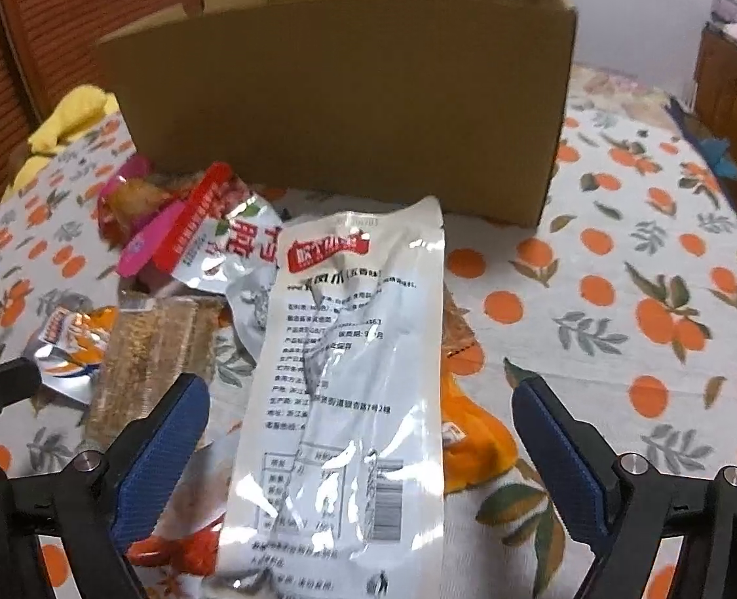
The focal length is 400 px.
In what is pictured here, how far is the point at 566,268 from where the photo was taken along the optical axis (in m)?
0.193

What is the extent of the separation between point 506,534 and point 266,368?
0.104m

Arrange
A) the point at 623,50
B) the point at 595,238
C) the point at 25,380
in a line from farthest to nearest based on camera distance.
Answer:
the point at 623,50 > the point at 595,238 > the point at 25,380

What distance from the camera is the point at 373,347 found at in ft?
0.417

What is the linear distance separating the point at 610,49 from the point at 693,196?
6.492 feet

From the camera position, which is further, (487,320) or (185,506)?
(487,320)

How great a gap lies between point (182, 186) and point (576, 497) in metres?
0.274

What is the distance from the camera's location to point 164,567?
10.8 centimetres

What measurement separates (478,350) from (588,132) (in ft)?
0.791

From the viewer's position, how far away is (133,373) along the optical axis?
0.477ft

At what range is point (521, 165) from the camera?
184 mm

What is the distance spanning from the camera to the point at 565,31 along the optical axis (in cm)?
12.3

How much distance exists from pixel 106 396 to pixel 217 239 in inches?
3.91

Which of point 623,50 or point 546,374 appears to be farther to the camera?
point 623,50

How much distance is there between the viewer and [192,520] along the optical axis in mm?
114

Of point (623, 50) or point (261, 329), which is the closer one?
point (261, 329)

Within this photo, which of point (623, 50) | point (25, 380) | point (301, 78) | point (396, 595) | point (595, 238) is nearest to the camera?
point (396, 595)

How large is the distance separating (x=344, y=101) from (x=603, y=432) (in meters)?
0.195

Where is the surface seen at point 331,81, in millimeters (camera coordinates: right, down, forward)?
(-18, -108, 180)

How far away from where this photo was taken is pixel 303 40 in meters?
0.164

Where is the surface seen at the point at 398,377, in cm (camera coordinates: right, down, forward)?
(0.9, 2.5, 12.5)

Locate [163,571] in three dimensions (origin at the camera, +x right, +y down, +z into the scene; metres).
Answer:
(-0.074, 0.103, 0.110)

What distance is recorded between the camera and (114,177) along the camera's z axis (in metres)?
0.235
